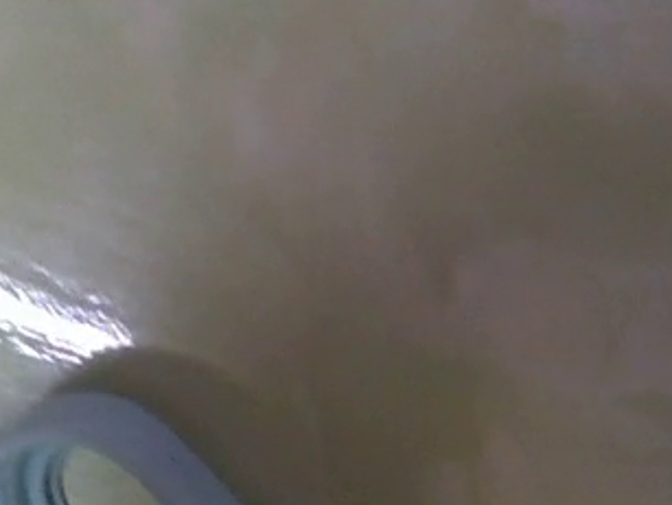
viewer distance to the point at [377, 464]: 101 mm.
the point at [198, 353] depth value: 100 mm.
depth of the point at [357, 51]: 90 mm.
